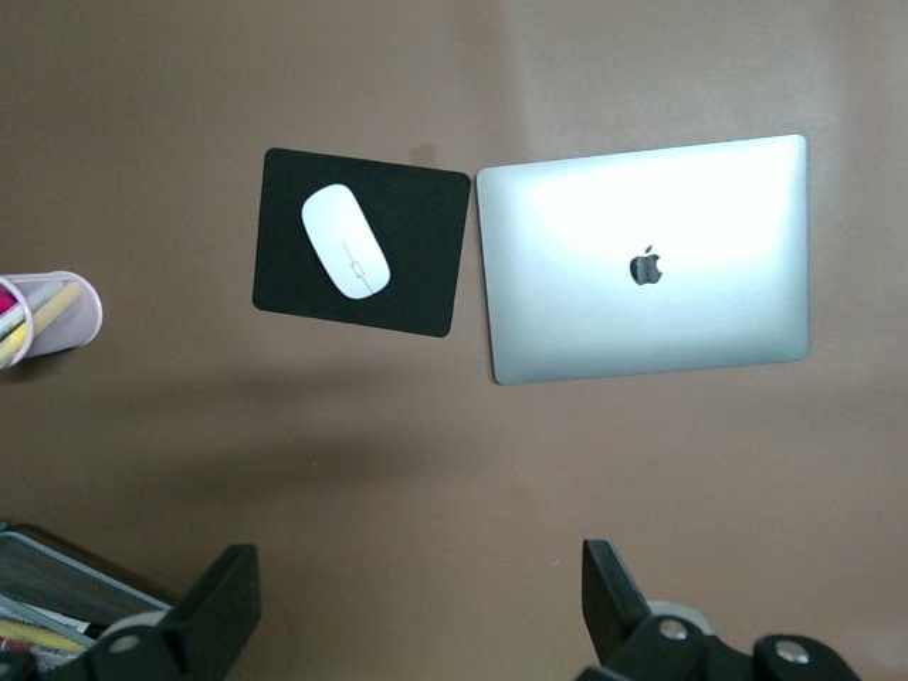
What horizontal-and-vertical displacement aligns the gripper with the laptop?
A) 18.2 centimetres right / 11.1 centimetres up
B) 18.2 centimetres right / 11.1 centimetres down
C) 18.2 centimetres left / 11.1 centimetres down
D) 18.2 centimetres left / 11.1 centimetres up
A
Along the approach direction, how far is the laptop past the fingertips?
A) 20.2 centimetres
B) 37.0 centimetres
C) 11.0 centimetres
B
